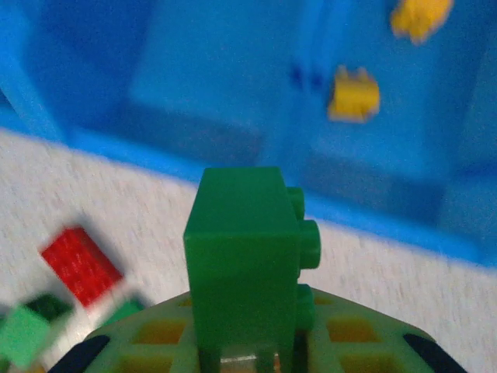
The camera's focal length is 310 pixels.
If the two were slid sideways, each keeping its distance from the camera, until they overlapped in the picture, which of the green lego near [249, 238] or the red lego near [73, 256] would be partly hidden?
The red lego.
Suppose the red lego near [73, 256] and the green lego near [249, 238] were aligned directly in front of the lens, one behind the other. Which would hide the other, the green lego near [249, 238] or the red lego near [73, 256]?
The green lego.
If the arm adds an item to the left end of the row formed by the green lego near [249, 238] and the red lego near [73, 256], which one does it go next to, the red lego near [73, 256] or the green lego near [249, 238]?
The red lego.
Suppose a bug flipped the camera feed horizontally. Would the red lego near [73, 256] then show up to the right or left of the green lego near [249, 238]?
Right.
